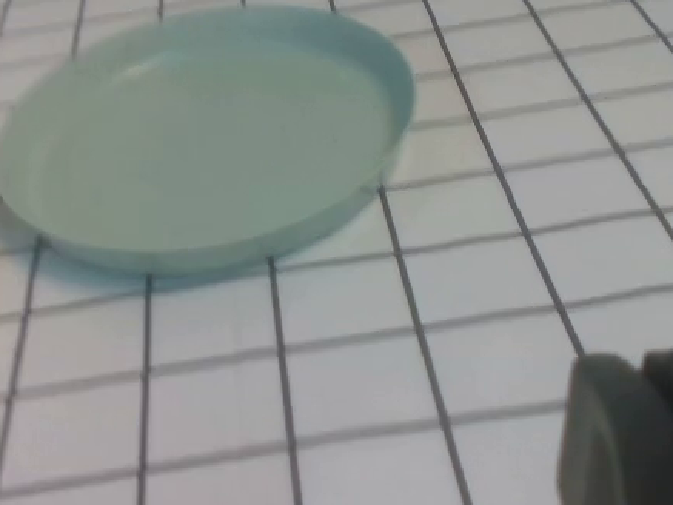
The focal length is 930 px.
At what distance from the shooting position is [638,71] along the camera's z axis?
433 millimetres

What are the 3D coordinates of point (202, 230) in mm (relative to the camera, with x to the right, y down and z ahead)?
(-54, -9, 376)

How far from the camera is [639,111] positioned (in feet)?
1.346

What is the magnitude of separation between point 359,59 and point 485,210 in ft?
0.380

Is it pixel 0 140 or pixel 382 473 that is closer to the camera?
pixel 382 473

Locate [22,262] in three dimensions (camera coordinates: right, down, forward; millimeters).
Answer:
(-130, 4, 381)

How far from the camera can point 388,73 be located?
43.0cm

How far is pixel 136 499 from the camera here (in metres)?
0.289

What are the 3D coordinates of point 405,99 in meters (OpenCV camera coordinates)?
(0.030, -0.067, 0.411)

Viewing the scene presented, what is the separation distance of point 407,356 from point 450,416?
0.095 feet

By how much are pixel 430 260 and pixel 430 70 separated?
0.446 feet

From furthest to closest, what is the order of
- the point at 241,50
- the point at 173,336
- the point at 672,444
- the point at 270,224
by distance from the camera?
the point at 241,50 → the point at 270,224 → the point at 173,336 → the point at 672,444

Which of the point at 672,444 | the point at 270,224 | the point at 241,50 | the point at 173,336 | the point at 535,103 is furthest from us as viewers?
the point at 241,50

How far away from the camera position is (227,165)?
16.02 inches

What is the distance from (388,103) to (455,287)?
0.112 metres

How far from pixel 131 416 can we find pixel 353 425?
0.249 ft

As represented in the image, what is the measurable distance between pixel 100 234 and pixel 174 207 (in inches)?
1.29

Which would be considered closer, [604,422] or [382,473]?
[604,422]

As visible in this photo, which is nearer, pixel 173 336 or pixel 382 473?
pixel 382 473

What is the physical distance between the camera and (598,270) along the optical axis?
34.2cm

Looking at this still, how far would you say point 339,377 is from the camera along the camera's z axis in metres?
0.316

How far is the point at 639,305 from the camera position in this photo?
32.7 cm

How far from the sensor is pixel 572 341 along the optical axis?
31.8cm
